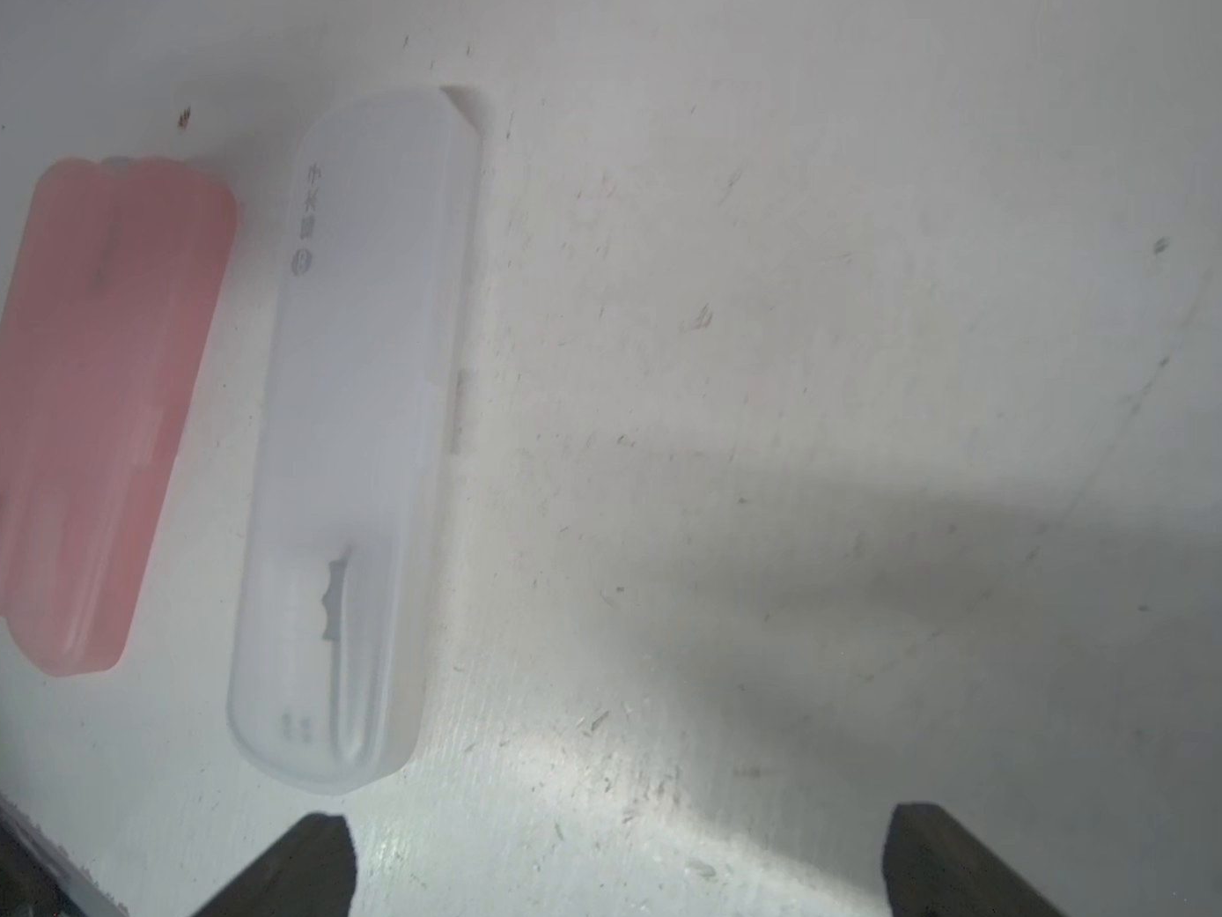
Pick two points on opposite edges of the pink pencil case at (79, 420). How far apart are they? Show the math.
Actual size: about 21.2 cm
Opposite edges: (21, 649), (147, 160)
Size in the image = sqrt((147 - 21)^2 + (649 - 160)^2) = 505 px
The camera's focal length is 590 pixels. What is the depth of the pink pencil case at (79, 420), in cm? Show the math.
Distance from the camera = focal length * actual size / size in the image = 590 * 21.2 / 505 = 24.8 cm
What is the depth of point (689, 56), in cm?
16.8
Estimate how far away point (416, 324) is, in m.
0.191
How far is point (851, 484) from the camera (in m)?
0.138
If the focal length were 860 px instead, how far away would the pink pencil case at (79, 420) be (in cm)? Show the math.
Distance from the camera = focal length * actual size / size in the image = 860 * 21.2 / 505 = 36.1 cm
